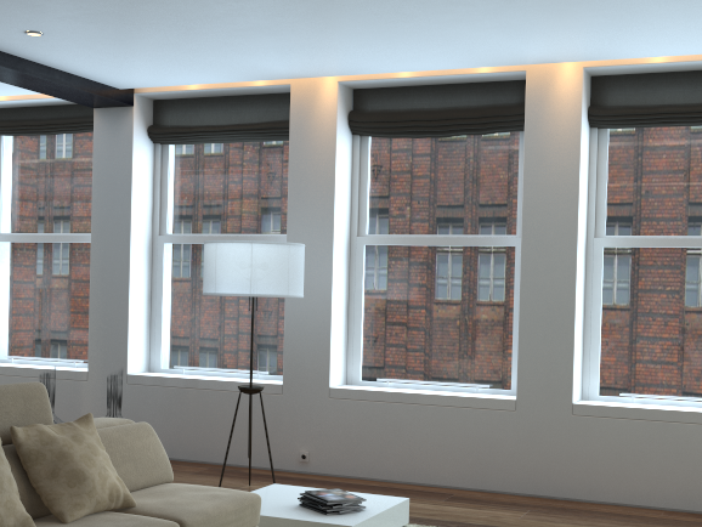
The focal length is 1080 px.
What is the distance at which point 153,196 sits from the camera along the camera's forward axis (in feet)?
30.2

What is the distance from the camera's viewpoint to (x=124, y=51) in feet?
24.1

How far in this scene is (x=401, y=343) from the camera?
8320 millimetres

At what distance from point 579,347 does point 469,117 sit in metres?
1.88

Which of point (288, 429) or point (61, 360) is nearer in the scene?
point (288, 429)

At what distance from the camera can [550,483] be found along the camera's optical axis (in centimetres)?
750

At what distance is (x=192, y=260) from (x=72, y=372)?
1.40 meters

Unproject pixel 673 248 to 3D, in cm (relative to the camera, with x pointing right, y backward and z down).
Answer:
(225, -758, -10)

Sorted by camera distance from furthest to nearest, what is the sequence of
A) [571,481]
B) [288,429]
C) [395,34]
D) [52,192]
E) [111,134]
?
[52,192], [111,134], [288,429], [571,481], [395,34]

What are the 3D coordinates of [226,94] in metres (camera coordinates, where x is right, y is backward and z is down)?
(-1.02, -8.85, -1.38)

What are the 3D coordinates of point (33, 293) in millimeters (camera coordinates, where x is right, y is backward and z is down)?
(-2870, -9674, 269)

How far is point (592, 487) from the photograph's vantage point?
739cm

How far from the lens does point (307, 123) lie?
832 cm

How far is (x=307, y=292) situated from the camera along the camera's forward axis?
8.26 meters

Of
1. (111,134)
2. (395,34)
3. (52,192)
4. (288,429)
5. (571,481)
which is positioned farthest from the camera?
(52,192)

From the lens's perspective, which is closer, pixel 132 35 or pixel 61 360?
pixel 132 35

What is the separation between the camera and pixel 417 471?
788 centimetres

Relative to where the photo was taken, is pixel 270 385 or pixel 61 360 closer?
pixel 270 385

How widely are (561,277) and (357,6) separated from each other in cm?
254

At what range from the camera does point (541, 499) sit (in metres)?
7.45

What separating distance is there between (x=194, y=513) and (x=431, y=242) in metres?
3.88

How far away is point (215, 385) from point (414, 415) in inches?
66.5

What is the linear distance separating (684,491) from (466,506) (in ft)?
4.78
